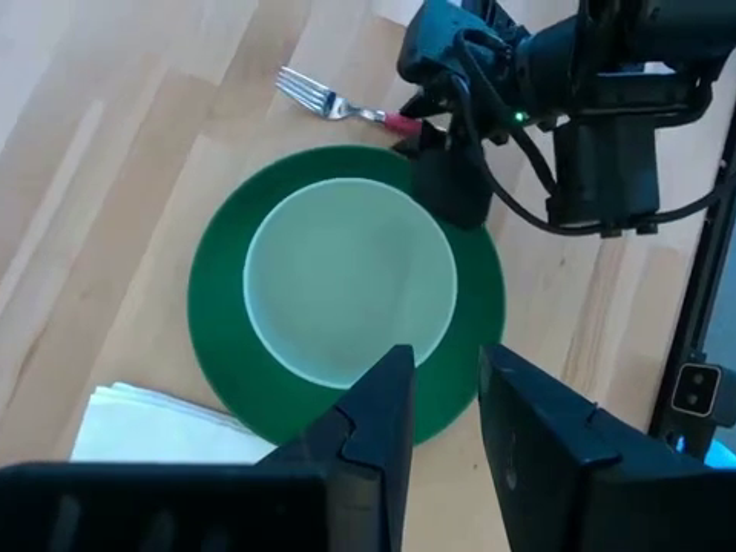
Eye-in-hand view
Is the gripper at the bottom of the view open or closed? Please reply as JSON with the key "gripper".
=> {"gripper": "open"}
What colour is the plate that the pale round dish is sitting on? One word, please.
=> Green
Need depth of the spot at (x=138, y=509) from the camera. (Unit: mm) Use a full sentence.
=> The depth of the spot at (x=138, y=509) is 36 mm.
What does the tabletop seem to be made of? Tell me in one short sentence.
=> The tabletop seems to be made of wood.
From where the camera sits, does the spot at (x=565, y=106) lie nearer than the spot at (x=428, y=256)?
=> Yes
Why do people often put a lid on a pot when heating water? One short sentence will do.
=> A lid traps heat so the water boils faster.
Please report the distance between the lens and the pale bowl near (x=351, y=279). (Unit: mm) Use a full sentence.
=> The pale bowl near (x=351, y=279) is at a depth of 422 mm.
